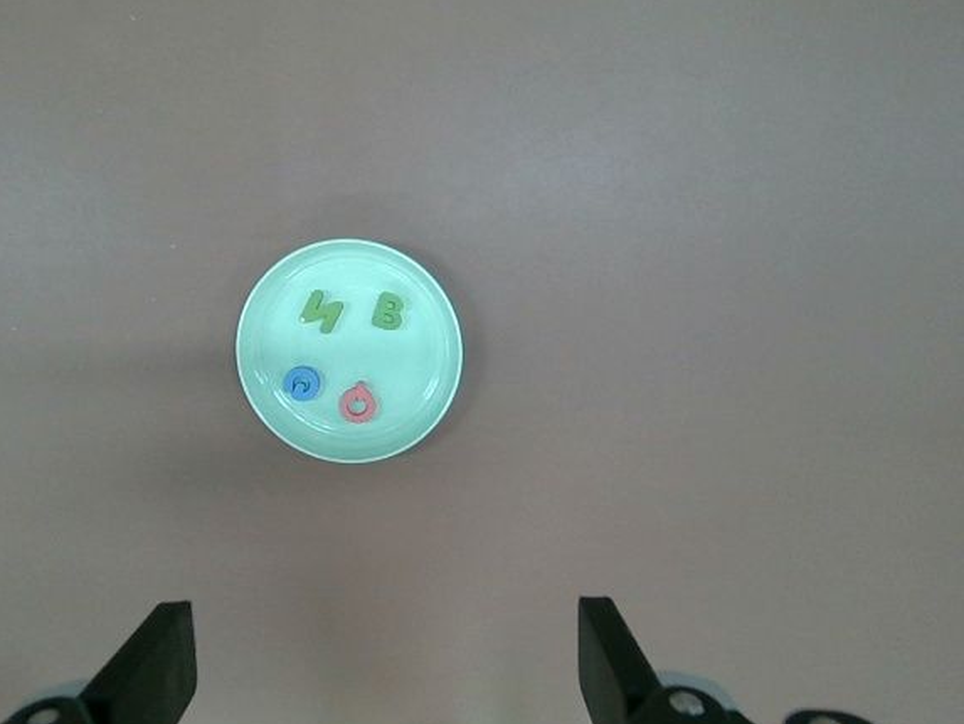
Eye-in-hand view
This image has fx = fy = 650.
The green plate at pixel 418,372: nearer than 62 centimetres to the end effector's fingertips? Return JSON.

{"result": true}

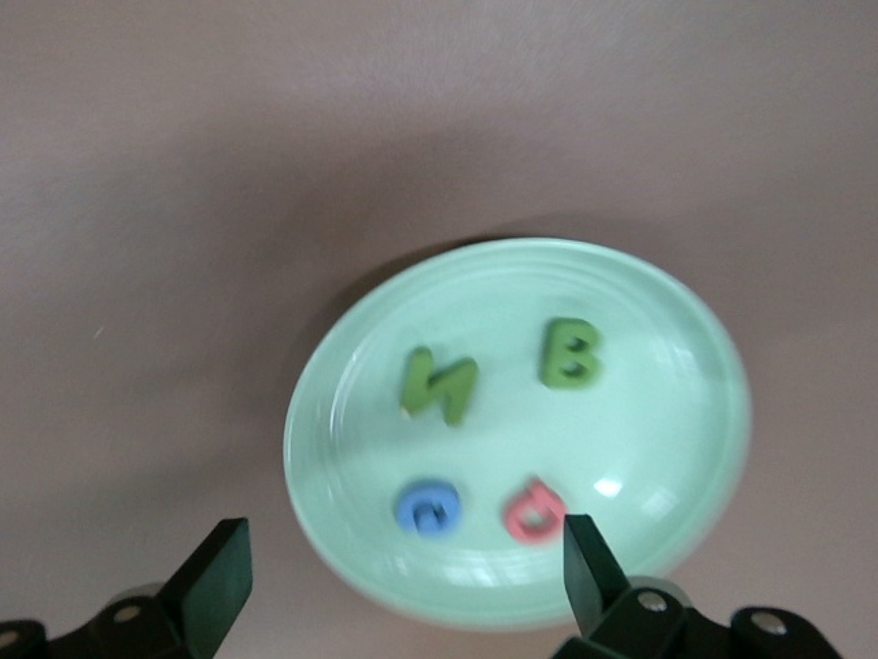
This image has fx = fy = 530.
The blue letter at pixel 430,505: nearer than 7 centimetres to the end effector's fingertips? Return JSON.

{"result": false}

